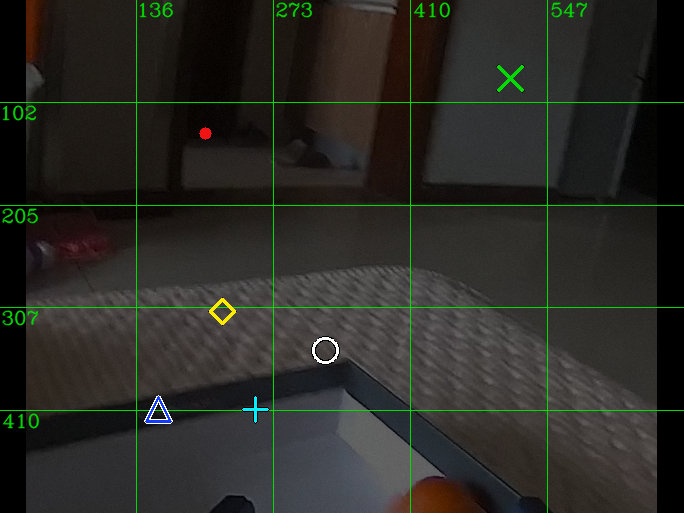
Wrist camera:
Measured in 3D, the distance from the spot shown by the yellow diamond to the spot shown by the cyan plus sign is 0.17 meters.
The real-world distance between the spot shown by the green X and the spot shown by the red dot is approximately 1.48 meters.
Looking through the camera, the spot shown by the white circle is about 0.45 meters away.
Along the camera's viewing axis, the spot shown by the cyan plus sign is 0.32 meters out.
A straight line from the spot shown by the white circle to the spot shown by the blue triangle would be 0.17 meters long.
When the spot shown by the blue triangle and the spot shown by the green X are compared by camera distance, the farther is the spot shown by the green X.
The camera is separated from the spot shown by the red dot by 3.41 meters.
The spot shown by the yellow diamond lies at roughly 0.48 meters from the camera.
